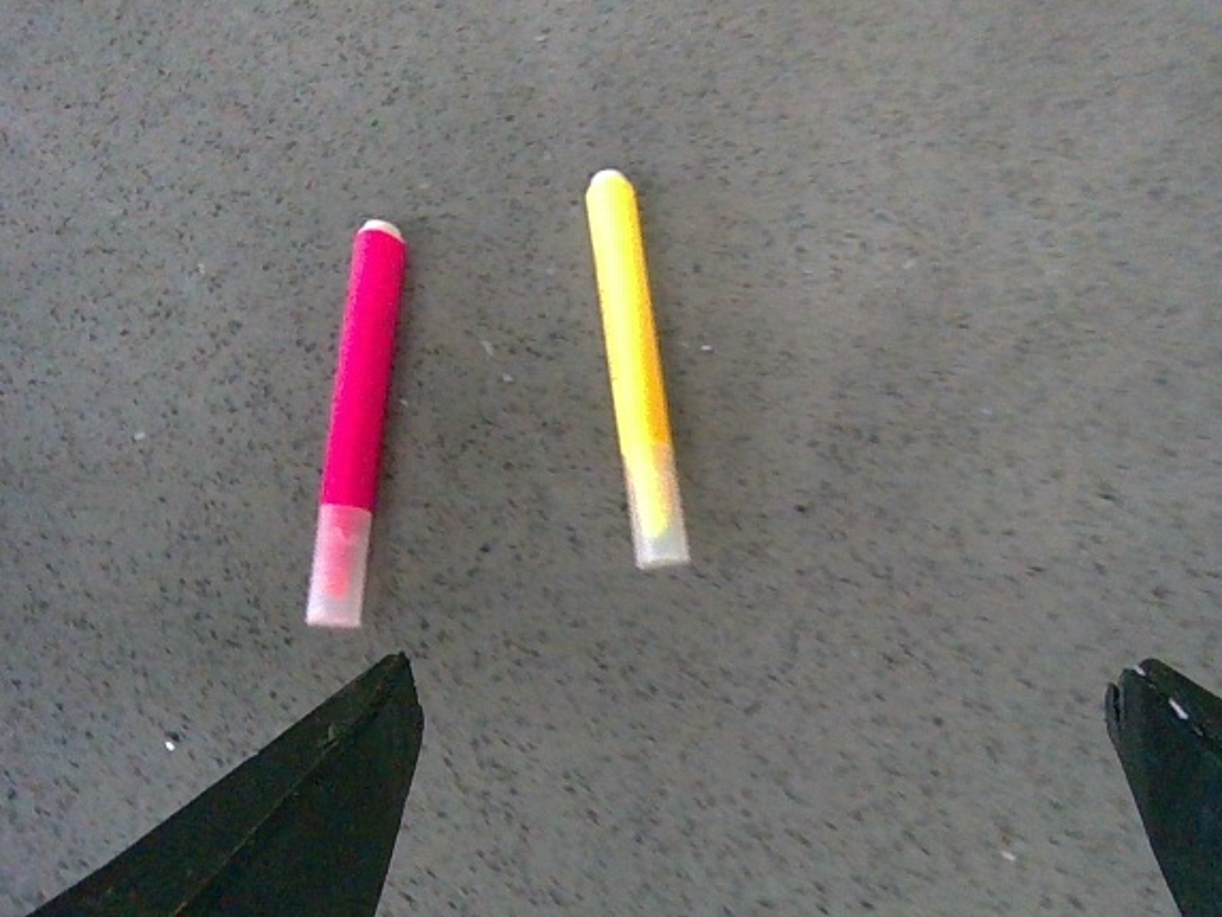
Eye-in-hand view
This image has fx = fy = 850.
Prompt: Suppose someone pokes the pink pen at x=380, y=250 so it slides right in the picture; does it go toward the centre or away from the centre of the frame?
Options: away from the centre | toward the centre
Response: toward the centre

Prompt: A hand sweeping in sideways from the right side of the frame would come level with which one first, the pink pen at x=380, y=250 or the yellow marker at x=613, y=216?
Options: the yellow marker | the pink pen
Response: the yellow marker

